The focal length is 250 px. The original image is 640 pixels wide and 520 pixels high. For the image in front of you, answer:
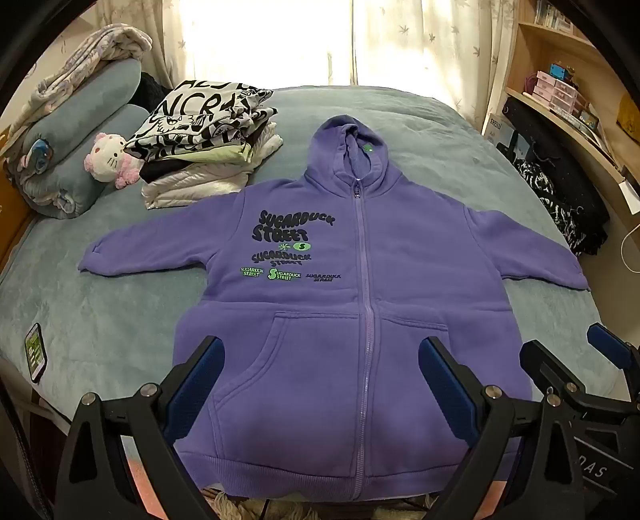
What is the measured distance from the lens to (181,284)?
35.7 centimetres

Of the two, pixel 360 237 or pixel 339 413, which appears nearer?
pixel 339 413

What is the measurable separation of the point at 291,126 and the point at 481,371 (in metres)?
0.80

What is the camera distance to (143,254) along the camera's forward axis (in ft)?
1.29

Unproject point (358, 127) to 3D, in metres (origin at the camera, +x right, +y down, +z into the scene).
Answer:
(0.108, -0.397, 0.591)

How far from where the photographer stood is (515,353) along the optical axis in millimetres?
265

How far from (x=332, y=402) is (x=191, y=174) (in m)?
0.50

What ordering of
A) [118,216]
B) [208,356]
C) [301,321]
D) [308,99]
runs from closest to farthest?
[208,356] < [301,321] < [118,216] < [308,99]

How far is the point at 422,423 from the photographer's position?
8.51 inches

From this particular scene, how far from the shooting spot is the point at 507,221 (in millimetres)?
438

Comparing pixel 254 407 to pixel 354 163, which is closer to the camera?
pixel 254 407

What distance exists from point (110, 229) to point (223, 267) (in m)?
0.41

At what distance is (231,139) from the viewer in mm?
417

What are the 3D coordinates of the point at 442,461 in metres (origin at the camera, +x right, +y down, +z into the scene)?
(0.135, 0.208, 0.184)

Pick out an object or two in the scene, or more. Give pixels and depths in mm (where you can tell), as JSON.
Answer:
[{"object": "blue-covered bed", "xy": [459, 152], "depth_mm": 635}, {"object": "phone", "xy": [36, 352]}, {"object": "plush cat toy", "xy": [107, 158]}, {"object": "curtained window", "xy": [260, 36]}, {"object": "purple zip hoodie", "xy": [320, 280], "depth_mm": 359}]

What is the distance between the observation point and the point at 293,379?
254 millimetres

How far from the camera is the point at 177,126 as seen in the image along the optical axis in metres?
0.39

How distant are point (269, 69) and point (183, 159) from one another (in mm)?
1025
